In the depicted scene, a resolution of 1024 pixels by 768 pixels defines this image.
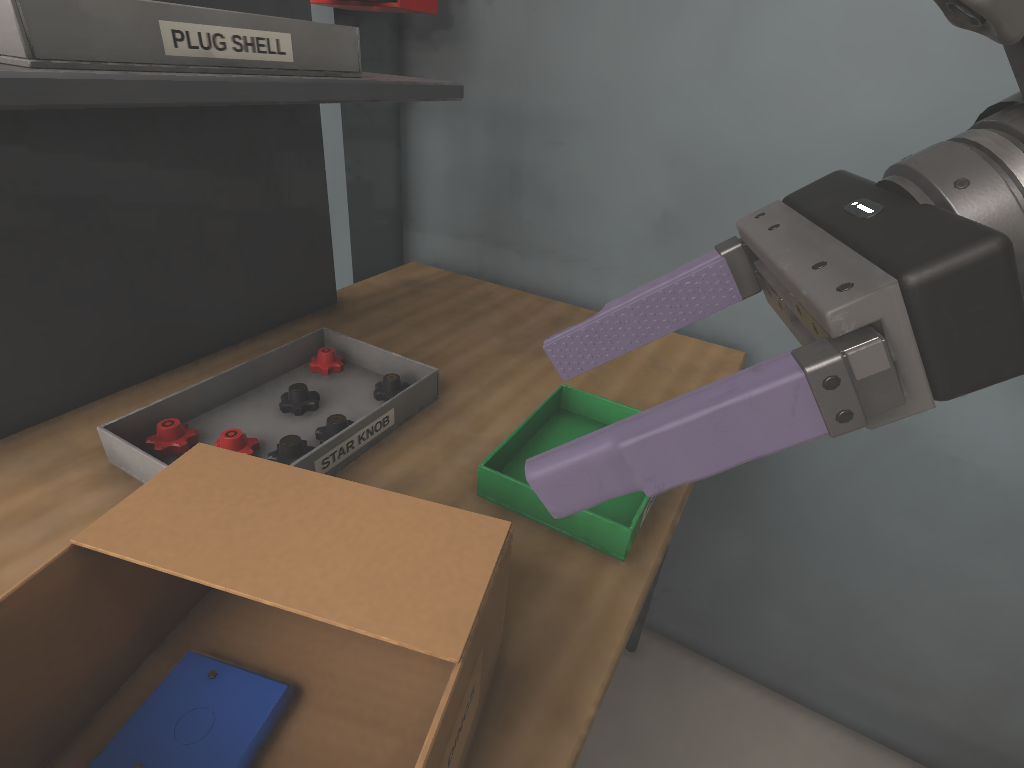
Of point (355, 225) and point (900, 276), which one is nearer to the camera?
point (900, 276)

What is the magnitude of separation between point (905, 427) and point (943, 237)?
0.885m

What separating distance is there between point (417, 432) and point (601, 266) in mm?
532

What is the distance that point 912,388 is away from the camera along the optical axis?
16.6cm

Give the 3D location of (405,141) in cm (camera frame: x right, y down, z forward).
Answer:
(-21.5, -49.0, 110.8)

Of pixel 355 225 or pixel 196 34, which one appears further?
pixel 355 225

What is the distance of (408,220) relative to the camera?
1.186m

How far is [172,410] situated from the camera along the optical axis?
0.606m

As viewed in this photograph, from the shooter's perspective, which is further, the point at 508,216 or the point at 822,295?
the point at 508,216

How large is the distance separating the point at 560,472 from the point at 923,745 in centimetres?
139.4

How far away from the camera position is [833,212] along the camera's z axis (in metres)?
0.204

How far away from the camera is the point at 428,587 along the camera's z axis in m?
0.304

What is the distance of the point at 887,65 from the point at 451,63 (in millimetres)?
681

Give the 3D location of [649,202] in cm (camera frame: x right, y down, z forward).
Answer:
(23.2, -30.6, 92.4)

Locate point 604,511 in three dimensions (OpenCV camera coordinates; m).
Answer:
(0.093, 0.128, 0.552)

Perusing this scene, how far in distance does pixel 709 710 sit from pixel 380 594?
1.170 m

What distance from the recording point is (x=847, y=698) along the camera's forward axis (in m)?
1.139

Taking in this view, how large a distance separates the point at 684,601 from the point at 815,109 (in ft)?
3.287

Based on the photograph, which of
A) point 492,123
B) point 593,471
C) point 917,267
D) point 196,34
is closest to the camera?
point 917,267

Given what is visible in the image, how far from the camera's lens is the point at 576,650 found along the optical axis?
424 millimetres

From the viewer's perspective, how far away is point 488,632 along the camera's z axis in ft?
1.094

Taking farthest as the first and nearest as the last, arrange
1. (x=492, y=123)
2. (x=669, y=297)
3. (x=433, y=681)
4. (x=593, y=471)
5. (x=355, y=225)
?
(x=355, y=225) → (x=492, y=123) → (x=433, y=681) → (x=669, y=297) → (x=593, y=471)

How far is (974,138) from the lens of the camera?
17.7cm
